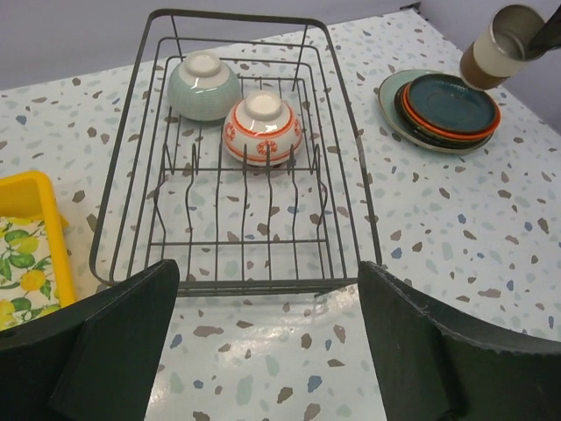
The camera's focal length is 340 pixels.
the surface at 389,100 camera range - 56.7cm
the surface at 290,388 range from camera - 34.4cm
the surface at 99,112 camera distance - 51.2cm
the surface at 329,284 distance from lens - 29.7cm
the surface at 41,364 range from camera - 6.5cm
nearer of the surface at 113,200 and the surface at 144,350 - the surface at 144,350
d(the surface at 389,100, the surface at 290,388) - 46.0cm
